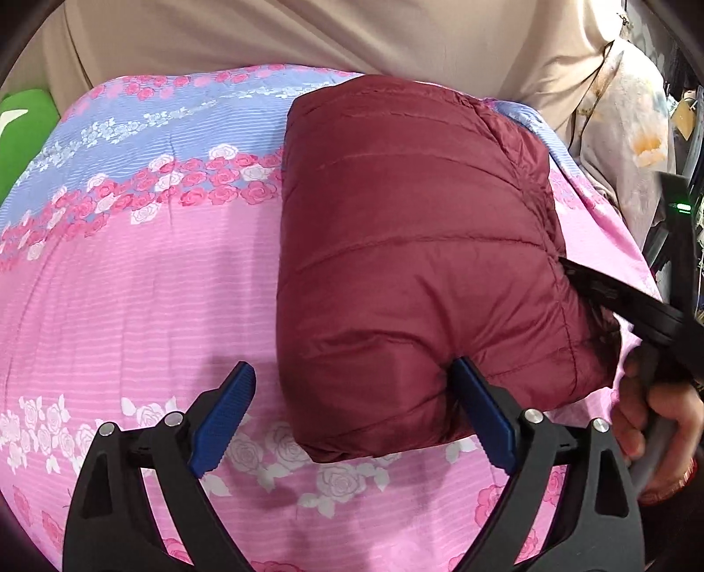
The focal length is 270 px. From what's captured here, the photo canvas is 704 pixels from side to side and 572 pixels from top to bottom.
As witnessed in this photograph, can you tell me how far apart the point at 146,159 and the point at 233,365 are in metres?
0.322

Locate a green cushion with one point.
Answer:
[22, 127]

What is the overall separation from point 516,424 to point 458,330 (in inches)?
2.03

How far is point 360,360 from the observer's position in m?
0.098

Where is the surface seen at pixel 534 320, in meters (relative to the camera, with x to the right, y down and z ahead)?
(0.096, 0.016, 0.120)

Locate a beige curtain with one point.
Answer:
(308, 36)

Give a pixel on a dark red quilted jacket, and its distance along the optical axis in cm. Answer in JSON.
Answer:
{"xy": [412, 264], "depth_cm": 10.9}

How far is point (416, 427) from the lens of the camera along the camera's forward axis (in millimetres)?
96

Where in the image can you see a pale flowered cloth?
(634, 131)

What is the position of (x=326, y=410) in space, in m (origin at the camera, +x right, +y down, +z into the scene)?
(-0.010, 0.047, 0.097)

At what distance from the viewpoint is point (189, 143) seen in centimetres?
28.0

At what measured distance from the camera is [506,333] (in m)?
0.116

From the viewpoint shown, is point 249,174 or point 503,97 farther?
point 503,97

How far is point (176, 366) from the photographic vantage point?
0.137 m

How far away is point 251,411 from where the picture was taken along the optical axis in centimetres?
13.4

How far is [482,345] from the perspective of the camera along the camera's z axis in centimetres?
11.4

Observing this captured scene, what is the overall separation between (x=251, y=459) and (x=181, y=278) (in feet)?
0.446

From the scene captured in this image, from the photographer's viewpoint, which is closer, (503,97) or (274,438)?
(274,438)

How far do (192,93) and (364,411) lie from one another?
55.6cm

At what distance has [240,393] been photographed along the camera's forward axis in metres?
0.095

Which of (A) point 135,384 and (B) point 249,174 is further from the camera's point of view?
(B) point 249,174
